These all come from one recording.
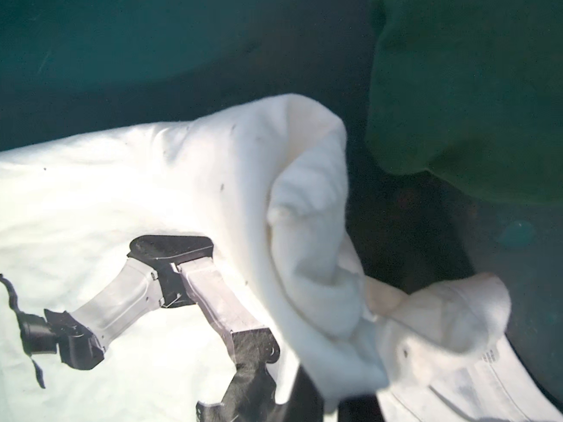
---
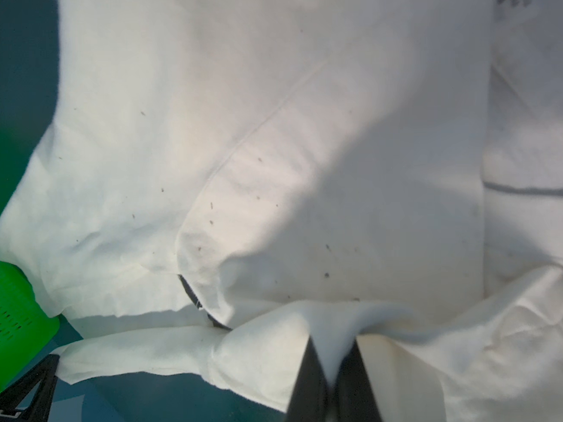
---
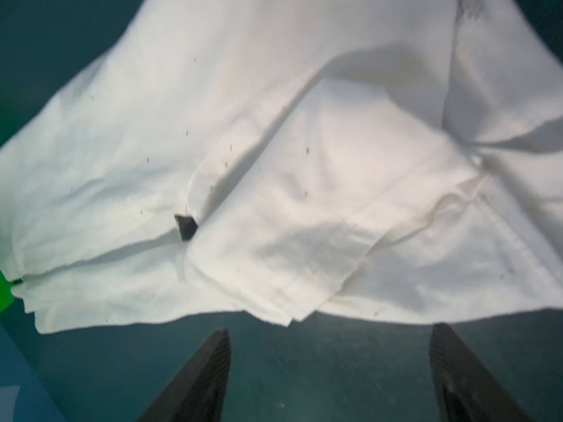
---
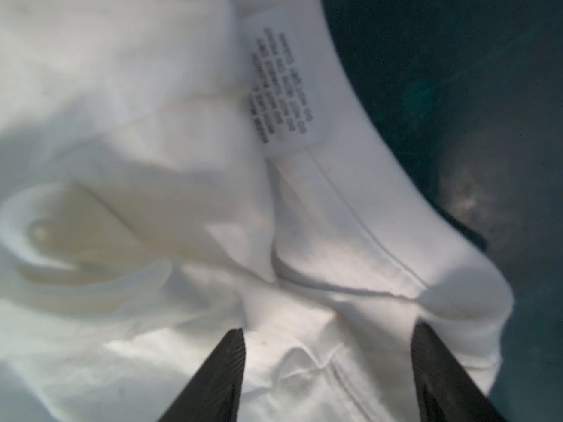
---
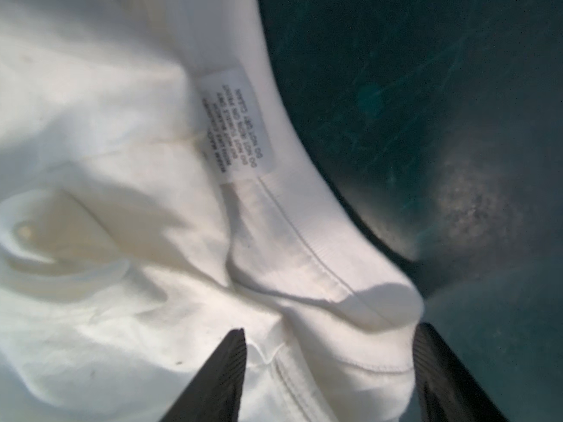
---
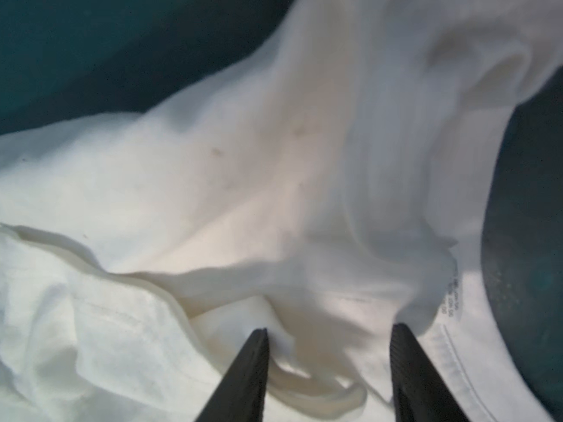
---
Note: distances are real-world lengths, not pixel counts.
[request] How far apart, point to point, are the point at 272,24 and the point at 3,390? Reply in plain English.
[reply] Measured in 3D, the distance from the point at 272,24 to the point at 3,390 is 9.5 inches.
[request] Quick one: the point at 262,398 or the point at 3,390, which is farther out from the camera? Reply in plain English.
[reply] Of the pair the point at 3,390 and the point at 262,398, the one farther out is the point at 3,390.
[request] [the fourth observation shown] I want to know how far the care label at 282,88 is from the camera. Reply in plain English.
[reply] The care label at 282,88 has a depth from the camera of 2.6 inches.
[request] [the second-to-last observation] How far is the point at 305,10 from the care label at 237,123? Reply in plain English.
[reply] Measured point to point, the point at 305,10 and the care label at 237,123 are 1.3 inches apart.
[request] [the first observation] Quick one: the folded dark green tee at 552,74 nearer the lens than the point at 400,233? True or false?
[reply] True.
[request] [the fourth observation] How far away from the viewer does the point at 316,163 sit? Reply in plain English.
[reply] Seen from the camera, the point at 316,163 lies at a depth of 2.9 inches.
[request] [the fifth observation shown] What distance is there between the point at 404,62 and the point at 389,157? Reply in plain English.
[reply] In the real scene, the point at 404,62 and the point at 389,157 are separated by 0.9 inches, point to point.
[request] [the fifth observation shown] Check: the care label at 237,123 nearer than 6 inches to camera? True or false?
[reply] True.
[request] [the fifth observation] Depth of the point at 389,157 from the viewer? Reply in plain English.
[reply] The range from the camera to the point at 389,157 is 3.1 inches.
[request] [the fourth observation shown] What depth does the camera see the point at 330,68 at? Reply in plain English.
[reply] From the lens, the point at 330,68 is about 2.5 inches away.
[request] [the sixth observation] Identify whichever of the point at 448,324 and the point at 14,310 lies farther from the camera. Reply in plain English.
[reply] Between the point at 14,310 and the point at 448,324, the one that lies farther from the camera is the point at 14,310.
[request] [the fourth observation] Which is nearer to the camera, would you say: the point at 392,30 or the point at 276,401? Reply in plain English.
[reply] Of the point at 392,30 and the point at 276,401, the lower depth value goes to the point at 392,30.
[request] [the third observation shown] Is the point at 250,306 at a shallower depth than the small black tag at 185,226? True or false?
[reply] True.
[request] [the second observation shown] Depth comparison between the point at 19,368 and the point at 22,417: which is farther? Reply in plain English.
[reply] Between the point at 19,368 and the point at 22,417, the object deeper in the scene is the point at 19,368.
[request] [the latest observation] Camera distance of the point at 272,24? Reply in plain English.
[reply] Looking through the camera, the point at 272,24 is about 3.6 inches away.
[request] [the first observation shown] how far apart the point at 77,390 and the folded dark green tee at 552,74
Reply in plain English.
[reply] The folded dark green tee at 552,74 lies at a distance from the point at 77,390 of about 16.4 inches.
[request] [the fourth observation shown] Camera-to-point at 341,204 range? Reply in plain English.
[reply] Looking through the camera, the point at 341,204 is about 3.0 inches away.
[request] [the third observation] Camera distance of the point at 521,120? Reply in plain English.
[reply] The depth at the point at 521,120 is 4.5 inches.
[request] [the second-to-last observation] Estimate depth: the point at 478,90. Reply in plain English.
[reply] Relative to the camera, the point at 478,90 sits at a depth of 2.6 inches.
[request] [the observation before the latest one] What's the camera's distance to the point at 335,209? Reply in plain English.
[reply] Looking through the camera, the point at 335,209 is about 3.6 inches away.
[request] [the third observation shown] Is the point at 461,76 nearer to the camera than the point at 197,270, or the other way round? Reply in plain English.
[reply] Between the point at 461,76 and the point at 197,270, the nearer to the camera turns out to be the point at 461,76.
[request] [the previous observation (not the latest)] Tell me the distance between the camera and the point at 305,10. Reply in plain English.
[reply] Along the camera's viewing axis, the point at 305,10 is 2.7 inches out.
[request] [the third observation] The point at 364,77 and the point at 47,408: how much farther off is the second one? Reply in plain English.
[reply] The point at 47,408 sits deeper in the scene than the point at 364,77, by 22.0 inches.
